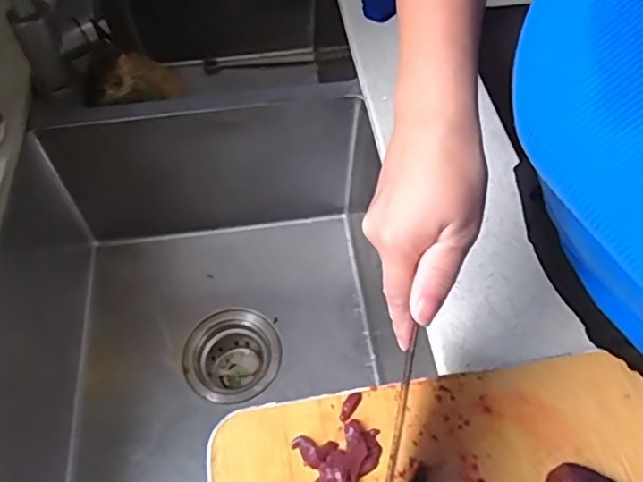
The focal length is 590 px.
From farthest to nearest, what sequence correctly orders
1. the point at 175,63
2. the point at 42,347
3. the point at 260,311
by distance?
1. the point at 175,63
2. the point at 260,311
3. the point at 42,347

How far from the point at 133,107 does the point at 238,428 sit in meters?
0.366

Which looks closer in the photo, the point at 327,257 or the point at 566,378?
the point at 566,378

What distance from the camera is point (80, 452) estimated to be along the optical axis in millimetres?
583

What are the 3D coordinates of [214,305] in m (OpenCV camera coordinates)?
(-0.128, 0.075, 0.699)

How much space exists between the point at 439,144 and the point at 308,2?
2.309 ft

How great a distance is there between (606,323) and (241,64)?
71.9cm

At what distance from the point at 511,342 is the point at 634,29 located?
283 millimetres

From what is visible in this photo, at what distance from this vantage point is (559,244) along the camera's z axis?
42.4cm

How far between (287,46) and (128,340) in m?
0.557

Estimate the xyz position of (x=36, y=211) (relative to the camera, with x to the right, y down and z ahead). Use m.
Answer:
(-0.329, -0.034, 0.664)

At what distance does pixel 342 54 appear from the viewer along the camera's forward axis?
0.914 meters

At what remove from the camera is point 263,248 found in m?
0.742

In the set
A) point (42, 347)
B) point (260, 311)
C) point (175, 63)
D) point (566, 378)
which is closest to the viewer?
point (566, 378)

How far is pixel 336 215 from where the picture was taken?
30.06 inches

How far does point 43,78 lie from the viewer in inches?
23.84

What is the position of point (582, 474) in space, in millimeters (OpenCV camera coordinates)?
(154, 137, 367)

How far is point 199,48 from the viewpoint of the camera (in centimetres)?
90.5

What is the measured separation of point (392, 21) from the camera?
2.205ft

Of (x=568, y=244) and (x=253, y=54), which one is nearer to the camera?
(x=568, y=244)

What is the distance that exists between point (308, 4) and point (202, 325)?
55.4 centimetres

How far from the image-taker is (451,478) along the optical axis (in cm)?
38.1

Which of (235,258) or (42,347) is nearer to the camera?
(42,347)
